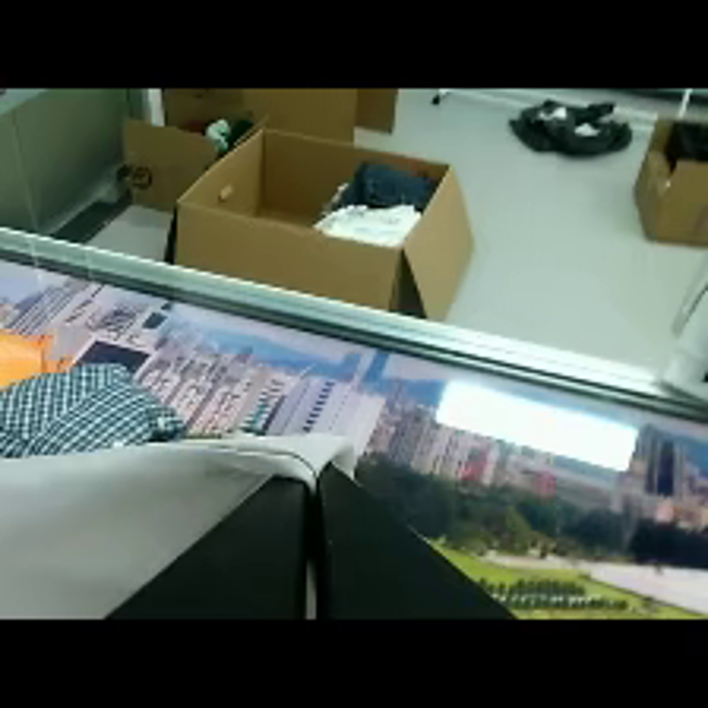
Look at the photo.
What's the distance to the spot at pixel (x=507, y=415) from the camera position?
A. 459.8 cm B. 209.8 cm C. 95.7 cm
C
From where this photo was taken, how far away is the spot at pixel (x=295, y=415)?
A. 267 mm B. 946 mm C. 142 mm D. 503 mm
B
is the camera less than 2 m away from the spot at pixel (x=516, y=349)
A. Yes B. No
A
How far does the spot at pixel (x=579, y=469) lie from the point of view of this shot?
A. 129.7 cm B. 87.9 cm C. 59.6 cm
B
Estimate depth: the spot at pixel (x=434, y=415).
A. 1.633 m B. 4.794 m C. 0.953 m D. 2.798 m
C
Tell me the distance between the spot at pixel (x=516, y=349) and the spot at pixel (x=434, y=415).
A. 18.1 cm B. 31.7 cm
A
